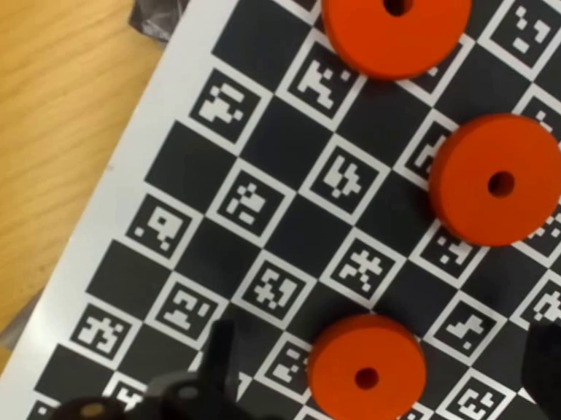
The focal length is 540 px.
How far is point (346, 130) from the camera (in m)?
0.151
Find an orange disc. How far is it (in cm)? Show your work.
Pixel: (365, 369)
Edge pixels: (309, 385), (422, 356)
Apparent size = sqrt((422 - 309)^2 + (385 - 356)^2) = 117 px
Physical size ≈ 3.6 cm
Distance = focal length * physical size / apparent size = 540 * 3.6 / 117 = 16.6 cm
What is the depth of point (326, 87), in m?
0.147
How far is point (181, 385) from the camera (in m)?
0.115
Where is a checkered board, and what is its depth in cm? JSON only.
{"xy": [259, 224], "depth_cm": 15.9}
